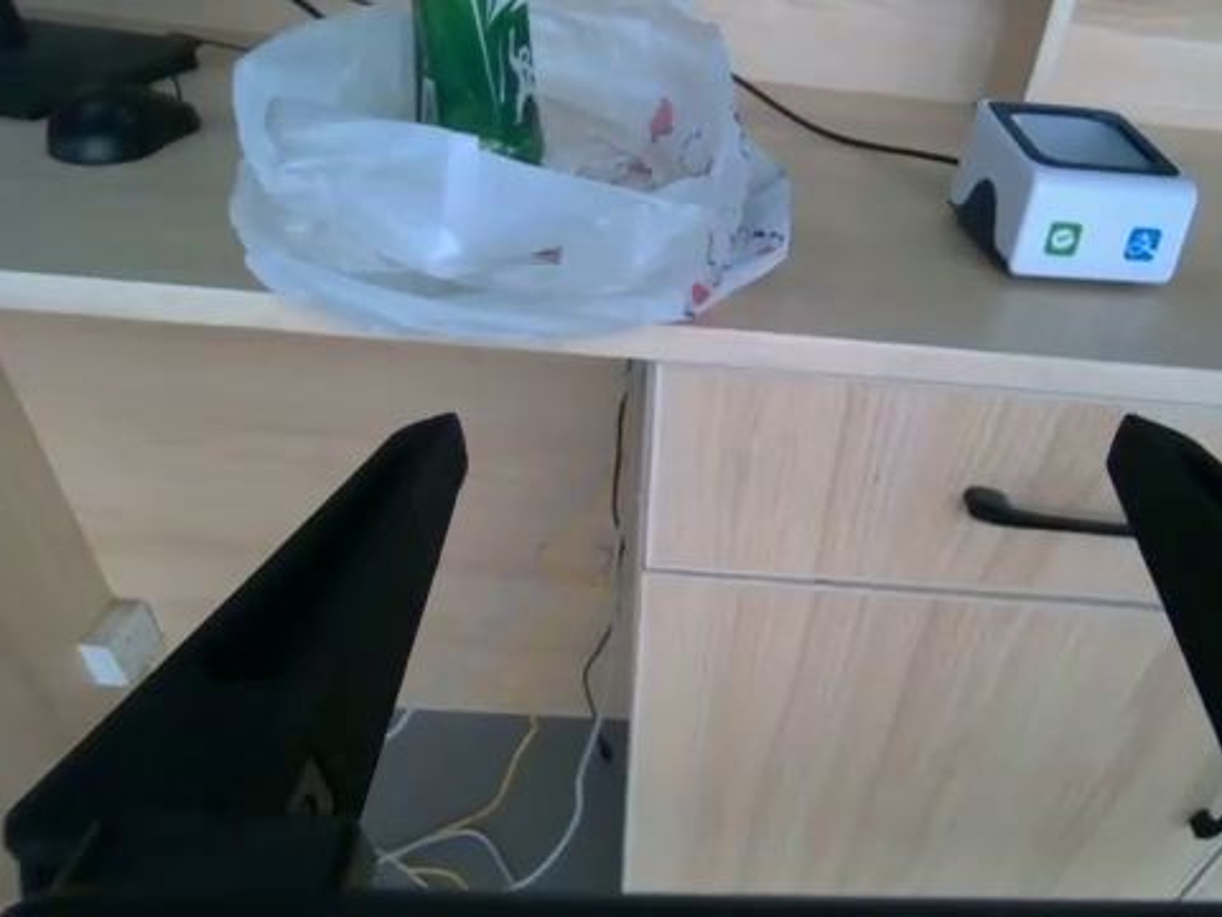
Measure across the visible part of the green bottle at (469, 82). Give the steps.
Real size ≈ 5.6 cm
Opposite edges: (419, 85), (533, 80)
Size in pixels = √((533 − 419)² + (85 − 80)²) = 114 px
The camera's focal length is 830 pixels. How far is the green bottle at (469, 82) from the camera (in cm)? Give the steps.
Distance = focal length × real size / size in pixels = 830 × 5.6 / 114 = 40.8 cm
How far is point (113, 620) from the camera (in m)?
1.07
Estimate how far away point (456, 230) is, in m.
0.24
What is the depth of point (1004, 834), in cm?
56.7
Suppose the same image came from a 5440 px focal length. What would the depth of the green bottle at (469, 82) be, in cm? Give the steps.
Distance = focal length × real size / size in pixels = 5440 × 5.6 / 114 = 267.2 cm
